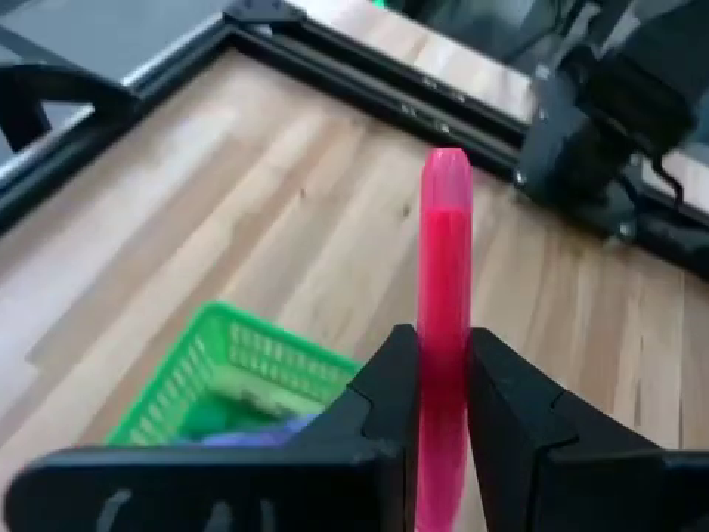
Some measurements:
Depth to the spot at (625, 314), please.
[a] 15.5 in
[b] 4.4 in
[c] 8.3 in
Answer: a
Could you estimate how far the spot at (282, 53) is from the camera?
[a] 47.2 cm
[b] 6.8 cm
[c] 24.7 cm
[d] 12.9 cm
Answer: a
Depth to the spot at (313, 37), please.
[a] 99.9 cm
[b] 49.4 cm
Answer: b
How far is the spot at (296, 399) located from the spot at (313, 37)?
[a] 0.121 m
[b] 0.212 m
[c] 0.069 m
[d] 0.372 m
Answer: d
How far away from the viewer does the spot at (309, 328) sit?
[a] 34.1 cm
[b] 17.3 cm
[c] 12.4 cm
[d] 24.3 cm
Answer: a
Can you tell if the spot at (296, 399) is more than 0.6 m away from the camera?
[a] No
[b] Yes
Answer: a
